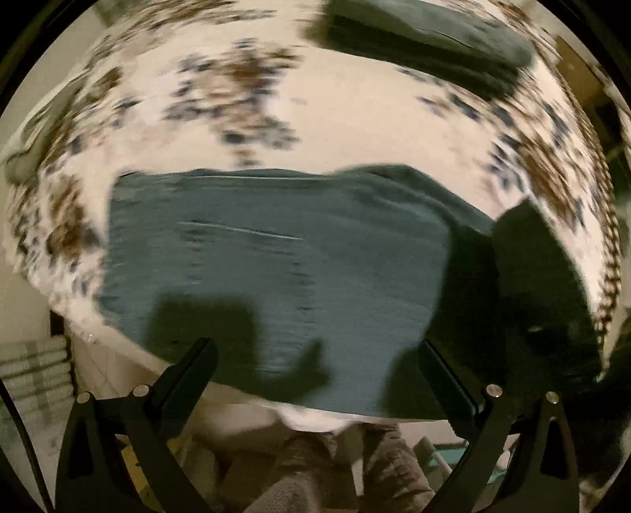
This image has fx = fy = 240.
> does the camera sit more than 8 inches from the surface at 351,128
Yes
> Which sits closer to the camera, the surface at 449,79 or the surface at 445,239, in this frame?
The surface at 445,239
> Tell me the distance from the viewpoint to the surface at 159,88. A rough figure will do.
10 inches
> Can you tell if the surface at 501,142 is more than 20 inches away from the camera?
No
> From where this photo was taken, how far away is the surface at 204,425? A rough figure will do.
27 inches
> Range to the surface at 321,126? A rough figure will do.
10 inches
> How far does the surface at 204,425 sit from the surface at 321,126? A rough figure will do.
38 inches
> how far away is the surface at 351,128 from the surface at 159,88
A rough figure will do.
13 inches
